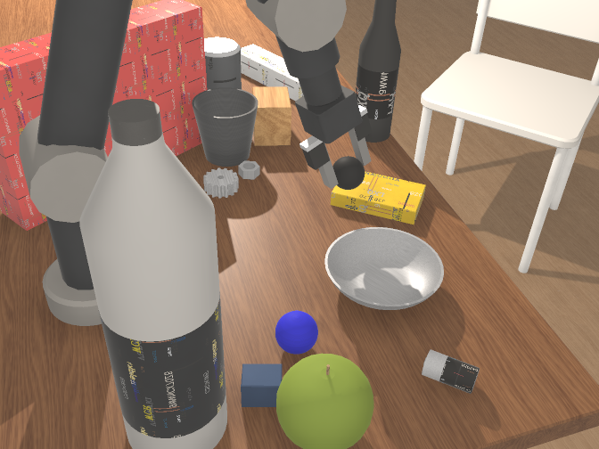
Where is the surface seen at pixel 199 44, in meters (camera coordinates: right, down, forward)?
(-0.134, -0.241, 0.873)

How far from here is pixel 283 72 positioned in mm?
1079

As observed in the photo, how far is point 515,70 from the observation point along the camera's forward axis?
6.346 feet

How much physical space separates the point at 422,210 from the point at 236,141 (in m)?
0.269

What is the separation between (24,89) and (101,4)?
24.6 centimetres

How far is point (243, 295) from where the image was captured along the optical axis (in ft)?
2.337

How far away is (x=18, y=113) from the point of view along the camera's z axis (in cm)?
71.3

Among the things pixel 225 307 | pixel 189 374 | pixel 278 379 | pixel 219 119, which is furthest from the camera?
pixel 219 119

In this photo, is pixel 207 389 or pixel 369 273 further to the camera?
pixel 369 273

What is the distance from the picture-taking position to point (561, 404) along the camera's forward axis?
1.991 feet

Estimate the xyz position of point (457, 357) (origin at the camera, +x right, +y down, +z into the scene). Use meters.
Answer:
(0.161, 0.136, 0.649)

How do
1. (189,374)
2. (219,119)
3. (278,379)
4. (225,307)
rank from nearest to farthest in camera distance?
(189,374), (278,379), (225,307), (219,119)

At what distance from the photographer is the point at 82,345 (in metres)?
0.651

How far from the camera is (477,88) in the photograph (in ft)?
5.990

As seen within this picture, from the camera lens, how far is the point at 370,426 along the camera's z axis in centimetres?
58.3

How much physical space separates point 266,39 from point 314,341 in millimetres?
811

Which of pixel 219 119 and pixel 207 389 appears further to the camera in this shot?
pixel 219 119

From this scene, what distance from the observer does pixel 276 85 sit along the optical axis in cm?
109.6

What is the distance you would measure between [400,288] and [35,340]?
385 mm

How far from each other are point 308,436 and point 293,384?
43mm

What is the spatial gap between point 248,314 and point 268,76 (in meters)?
0.539

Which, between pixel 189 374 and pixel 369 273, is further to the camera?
pixel 369 273

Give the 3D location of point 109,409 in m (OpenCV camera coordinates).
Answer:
(-0.172, 0.167, 0.592)
